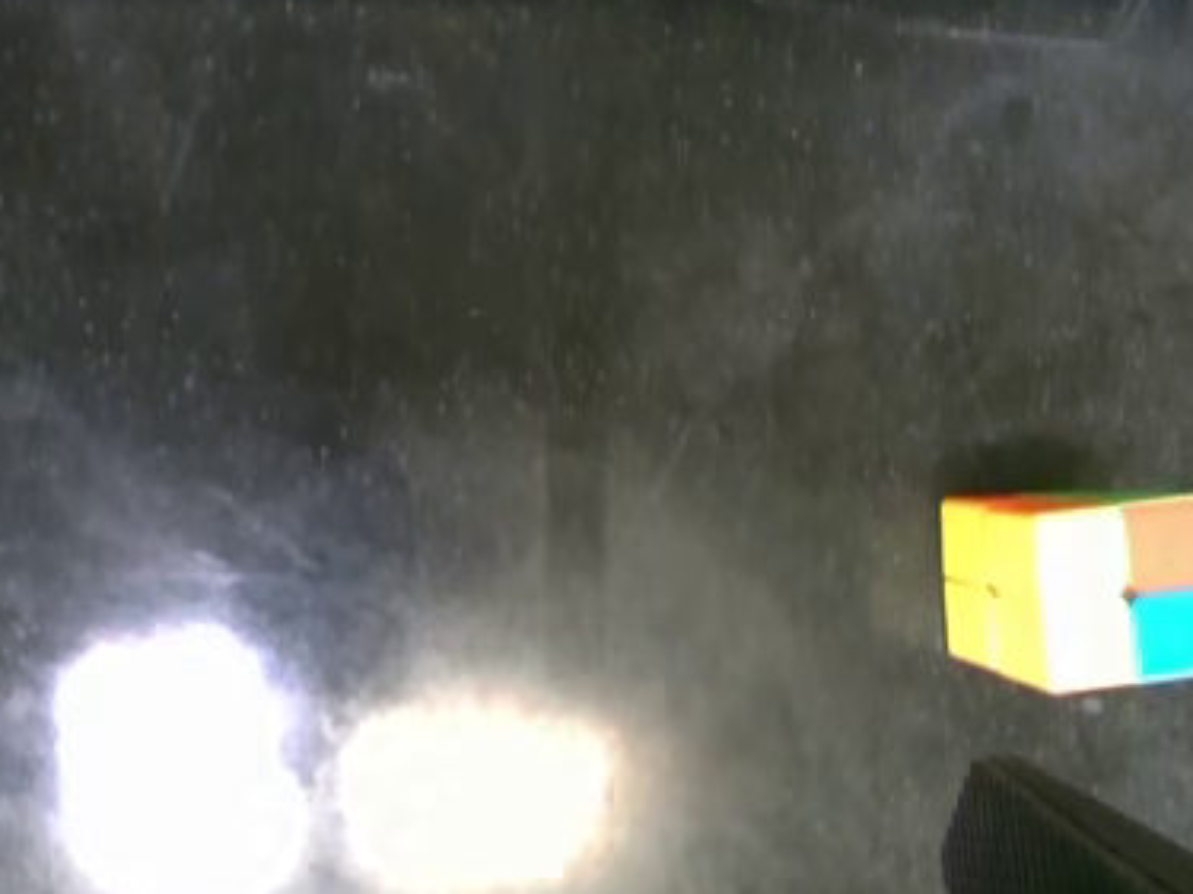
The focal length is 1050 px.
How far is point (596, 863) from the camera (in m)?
0.324
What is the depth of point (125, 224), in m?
0.310
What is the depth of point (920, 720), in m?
0.336
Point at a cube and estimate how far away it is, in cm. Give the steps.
Location: (1073, 564)
Opposite edges: (1078, 494), (1078, 691)
Apparent size = 691 - 494 = 197 px
Physical size ≈ 5.5 cm
Depth = focal length * physical size / apparent size = 1050 * 5.5 / 197 = 29.3 cm
